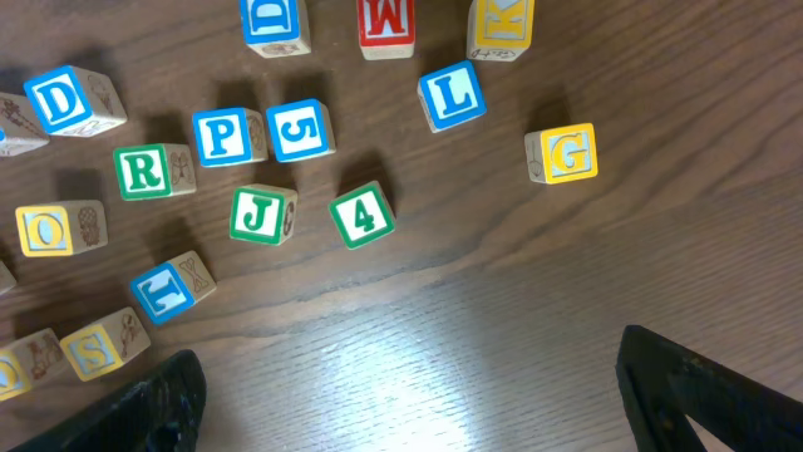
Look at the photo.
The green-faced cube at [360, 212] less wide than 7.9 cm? yes
